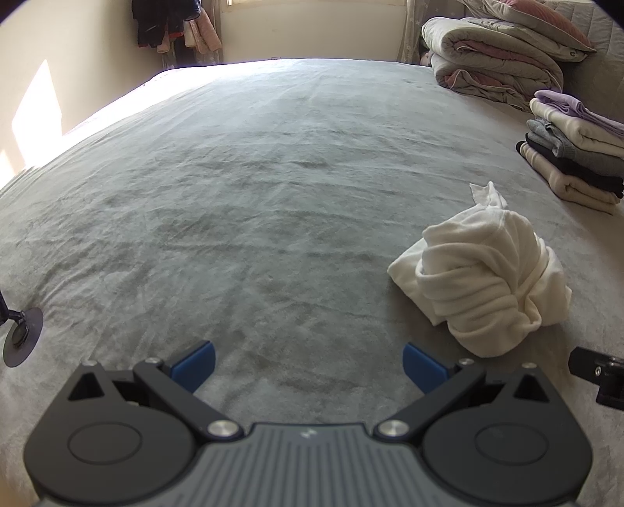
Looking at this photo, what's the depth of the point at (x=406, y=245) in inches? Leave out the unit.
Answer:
10.7
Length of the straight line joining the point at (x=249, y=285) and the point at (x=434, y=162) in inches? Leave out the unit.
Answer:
13.1
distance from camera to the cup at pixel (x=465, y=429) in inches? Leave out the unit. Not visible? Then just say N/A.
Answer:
N/A
